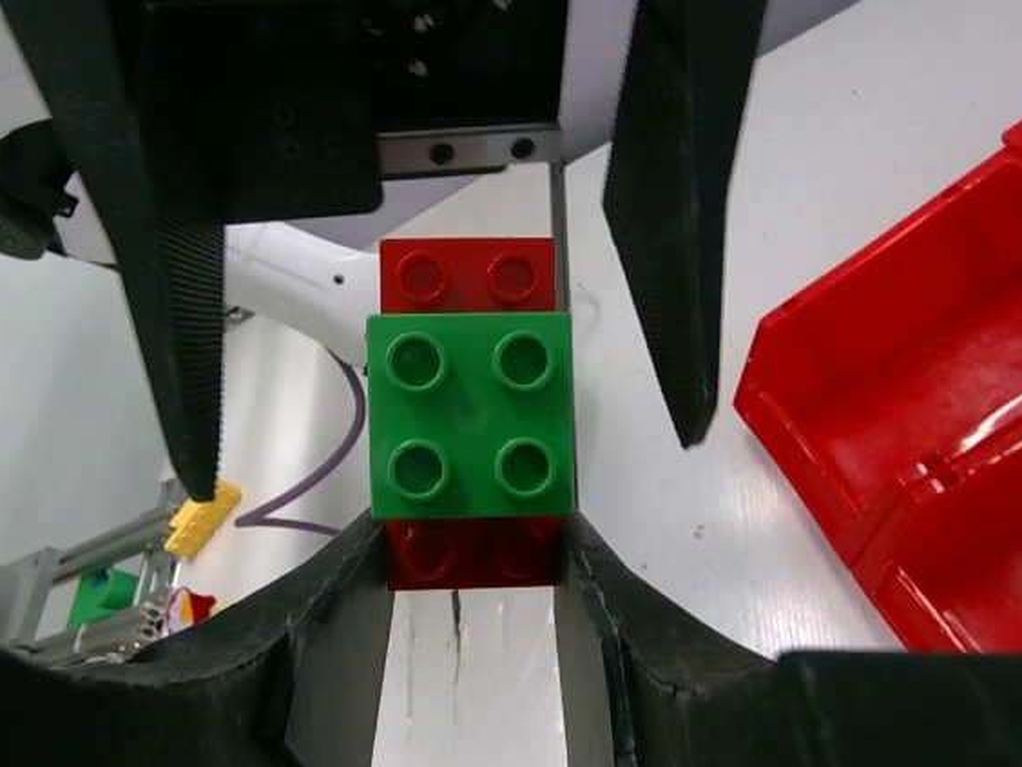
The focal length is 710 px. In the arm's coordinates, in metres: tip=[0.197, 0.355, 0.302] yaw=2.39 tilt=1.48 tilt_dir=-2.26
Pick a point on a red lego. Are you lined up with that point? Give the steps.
Red lego: pixel (428, 276)
Going straight down, the gripper lands at: (832, 737)
Error right in the picture ≈ 0.017 m (measured parallel to the ground, though from here the point appears left of the landing spot)
Error up in the picture ≈ 0.028 m
Picture right, in the arm's axes = (cos(yaw), sin(yaw)) = (cos(2.39), sin(2.39)) = (-0.731, 0.683)
Picture up, in the arm's axes = (-sin(yaw), cos(yaw)) = (-0.683, -0.731)
Move = error right × picture right + error up × picture up = 0.017 × (-0.731, 0.683) + 0.028 × (-0.683, -0.731) = (-0.032, -0.009) m
Target = tip + move = (0.197, 0.355) + (-0.032, -0.009) = (0.165, 0.346) m
Length of the move = √((-0.032)² + (-0.009)²) = 0.033 m
Lined up (within 0.02 m)? 0.033 ≥ 0.02, so no
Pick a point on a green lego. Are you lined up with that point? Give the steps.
Green lego: pixel (473, 430)
Going straight down, the gripper lands at: (832, 737)
Error right in the picture ≈ 0.022 m (measured parallel to the ground, though from here the point appears left of the landing spot)
Error up in the picture ≈ -0.001 m
Picture right, in the arm's axes = (cos(yaw), sin(yaw)) = (cos(2.39), sin(2.39)) = (-0.731, 0.683)
Picture up, in the arm's axes = (-sin(yaw), cos(yaw)) = (-0.683, -0.731)
Move = error right × picture right + error up × picture up = 0.022 × (-0.731, 0.683) + (-0.001) × (-0.683, -0.731) = (-0.015, 0.016) m
Target = tip + move = (0.197, 0.355) + (-0.015, 0.016) = (0.182, 0.371) m
Length of the move = √((-0.015)² + 0.016²) = 0.022 m
Lined up (within 0.02 m)? 0.022 ≥ 0.02, so no
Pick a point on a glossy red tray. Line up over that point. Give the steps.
Glossy red tray: pixel (905, 388)
Going straight down, the gripper lands at: (832, 737)
Error right in the picture ≈ 0.082 m
Error up in the picture ≈ 0.170 m
Picture right, in the arm's axes = (cos(yaw), sin(yaw)) = (cos(2.39), sin(2.39)) = (-0.731, 0.683)
Picture up, in the arm's axes = (-sin(yaw), cos(yaw)) = (-0.683, -0.731)
Move = error right × picture right + error up × picture up = 0.082 × (-0.731, 0.683) + 0.170 × (-0.683, -0.731) = (-0.176, -0.068) m
Target = tip + move = (0.197, 0.355) + (-0.176, -0.068) = (0.021, 0.287) m
Length of the move = √((-0.176)² + (-0.068)²) = 0.189 m
Already lined up (within 0.02 m)? 0.189 ≥ 0.02, so no
